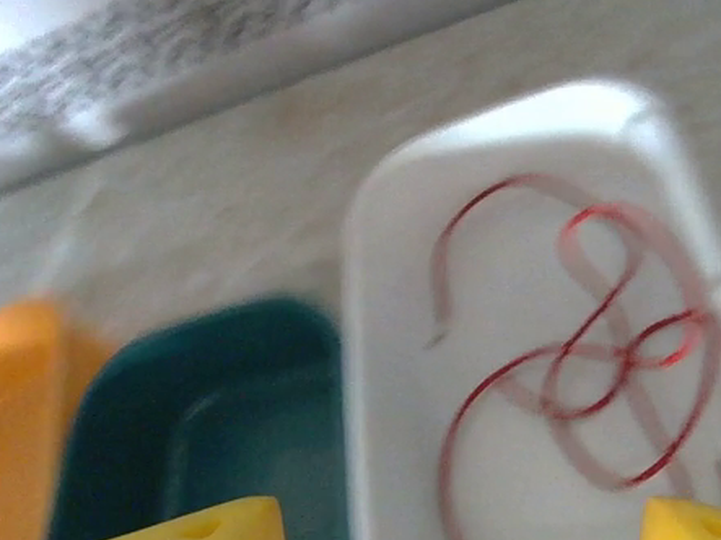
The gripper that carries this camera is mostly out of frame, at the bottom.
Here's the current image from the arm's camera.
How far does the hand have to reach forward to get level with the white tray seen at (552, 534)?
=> 14 cm
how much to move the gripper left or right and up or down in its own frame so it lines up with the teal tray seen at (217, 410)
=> 14 cm left / 16 cm down
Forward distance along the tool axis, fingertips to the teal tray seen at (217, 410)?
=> 24 cm
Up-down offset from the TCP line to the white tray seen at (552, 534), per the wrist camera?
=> 15 cm down
